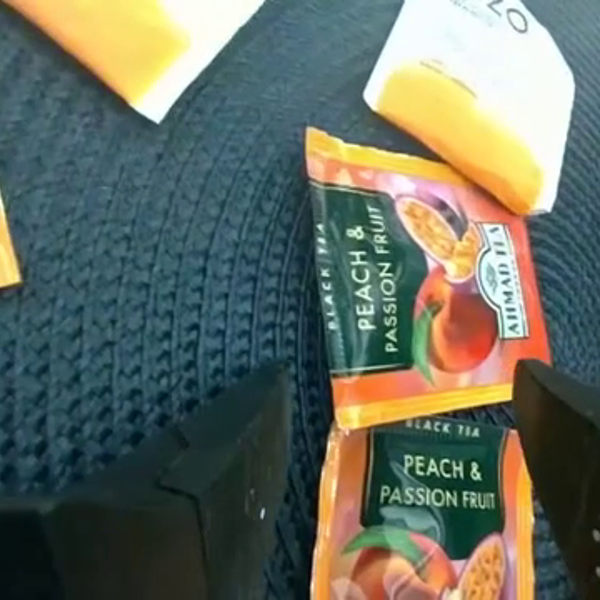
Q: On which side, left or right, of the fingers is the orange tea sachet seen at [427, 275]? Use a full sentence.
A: The orange tea sachet seen at [427, 275] lies to the gripper's right.
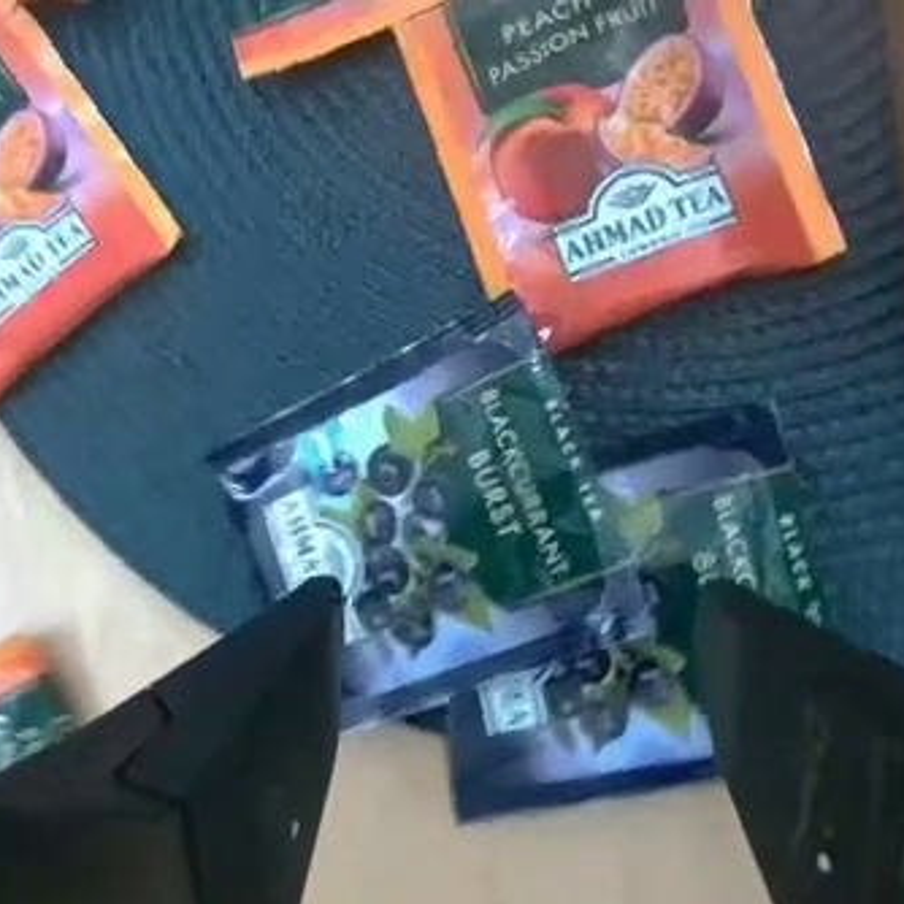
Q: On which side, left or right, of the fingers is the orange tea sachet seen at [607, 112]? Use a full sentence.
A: The orange tea sachet seen at [607, 112] lies to the gripper's right.
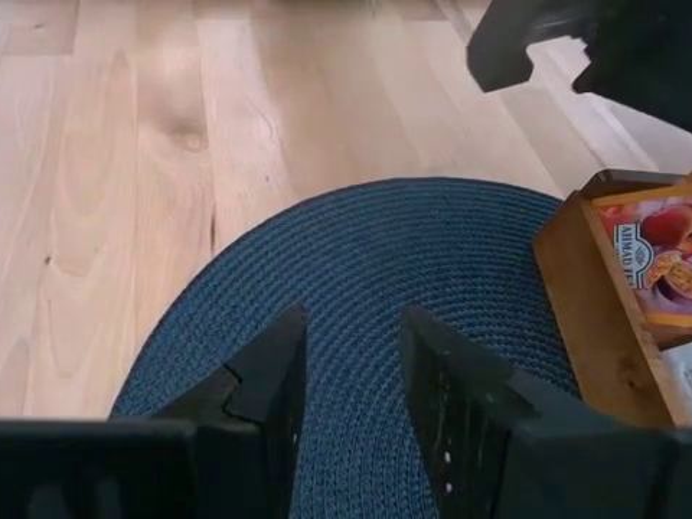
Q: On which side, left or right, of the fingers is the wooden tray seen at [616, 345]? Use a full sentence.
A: The wooden tray seen at [616, 345] lies to the gripper's right.
